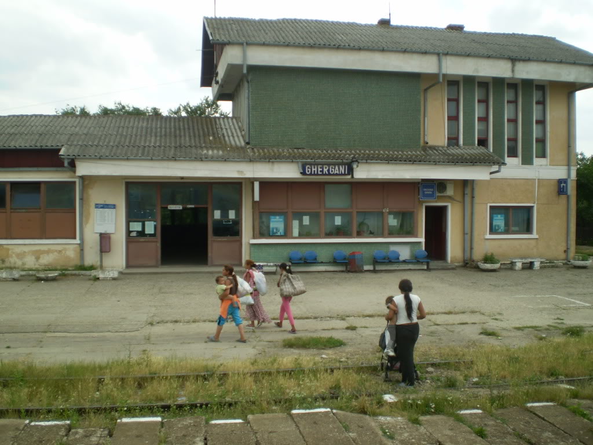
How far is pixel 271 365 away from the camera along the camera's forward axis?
8.60 m

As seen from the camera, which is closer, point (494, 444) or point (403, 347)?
point (494, 444)

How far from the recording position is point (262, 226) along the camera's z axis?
1836cm

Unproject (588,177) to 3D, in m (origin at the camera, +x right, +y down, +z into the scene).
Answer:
(16.90, -2.63, 32.97)

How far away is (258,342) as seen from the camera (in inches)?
418

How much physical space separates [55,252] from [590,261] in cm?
1886

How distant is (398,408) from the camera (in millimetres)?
7098

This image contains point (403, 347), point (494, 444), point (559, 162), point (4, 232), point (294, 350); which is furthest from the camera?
point (559, 162)

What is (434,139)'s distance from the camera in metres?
19.9

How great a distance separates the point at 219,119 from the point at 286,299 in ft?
37.5

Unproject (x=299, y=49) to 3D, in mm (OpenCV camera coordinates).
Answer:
(102, -5536, 18219)

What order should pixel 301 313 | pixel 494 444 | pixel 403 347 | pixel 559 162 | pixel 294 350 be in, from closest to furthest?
pixel 494 444
pixel 403 347
pixel 294 350
pixel 301 313
pixel 559 162

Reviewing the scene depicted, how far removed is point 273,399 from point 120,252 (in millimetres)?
11797

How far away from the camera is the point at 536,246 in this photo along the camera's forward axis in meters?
20.6

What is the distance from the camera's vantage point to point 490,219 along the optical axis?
20.2 metres

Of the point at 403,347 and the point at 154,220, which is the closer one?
the point at 403,347

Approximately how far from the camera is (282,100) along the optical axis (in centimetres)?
1848

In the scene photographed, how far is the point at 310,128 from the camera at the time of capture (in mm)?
18625

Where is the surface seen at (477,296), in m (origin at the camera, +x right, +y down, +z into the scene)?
(4.87, 1.99, 15.32)

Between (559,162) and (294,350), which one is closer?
(294,350)

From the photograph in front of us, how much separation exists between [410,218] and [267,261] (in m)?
5.12

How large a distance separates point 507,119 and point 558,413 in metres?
15.5

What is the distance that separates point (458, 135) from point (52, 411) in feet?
55.5
